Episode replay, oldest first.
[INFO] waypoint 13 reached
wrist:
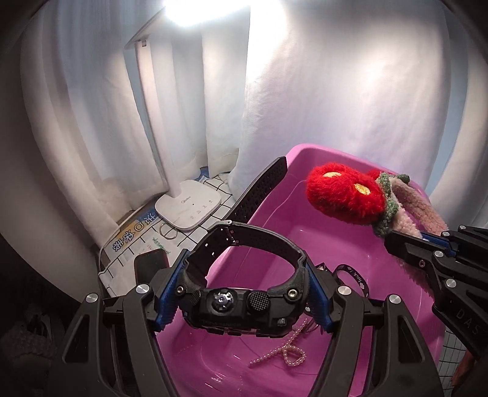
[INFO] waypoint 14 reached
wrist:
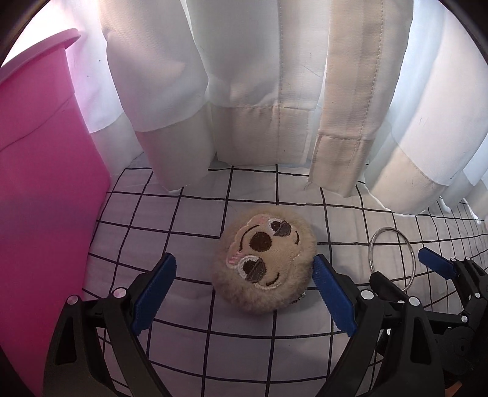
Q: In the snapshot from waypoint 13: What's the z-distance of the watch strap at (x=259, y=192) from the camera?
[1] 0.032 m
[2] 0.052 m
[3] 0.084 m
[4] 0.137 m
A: [4] 0.137 m
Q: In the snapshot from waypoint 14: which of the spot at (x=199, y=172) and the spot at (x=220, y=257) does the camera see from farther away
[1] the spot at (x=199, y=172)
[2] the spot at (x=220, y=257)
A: [1] the spot at (x=199, y=172)
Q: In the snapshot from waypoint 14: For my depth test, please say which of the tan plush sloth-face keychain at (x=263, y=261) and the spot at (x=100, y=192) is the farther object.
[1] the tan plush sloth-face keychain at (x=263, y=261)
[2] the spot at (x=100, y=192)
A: [2] the spot at (x=100, y=192)
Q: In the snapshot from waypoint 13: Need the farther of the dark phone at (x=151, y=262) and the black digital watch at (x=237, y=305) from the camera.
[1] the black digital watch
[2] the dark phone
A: [2] the dark phone
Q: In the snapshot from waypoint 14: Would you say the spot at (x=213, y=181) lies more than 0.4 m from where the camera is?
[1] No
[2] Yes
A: [1] No
